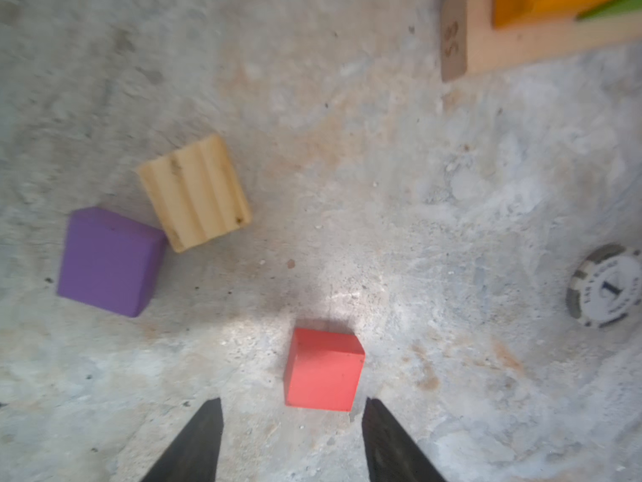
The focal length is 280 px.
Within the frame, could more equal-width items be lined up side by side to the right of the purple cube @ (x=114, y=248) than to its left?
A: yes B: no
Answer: A
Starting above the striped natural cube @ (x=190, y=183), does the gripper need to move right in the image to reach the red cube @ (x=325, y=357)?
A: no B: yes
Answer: B
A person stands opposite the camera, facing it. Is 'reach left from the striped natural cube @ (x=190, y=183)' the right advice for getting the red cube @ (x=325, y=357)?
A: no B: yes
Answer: B
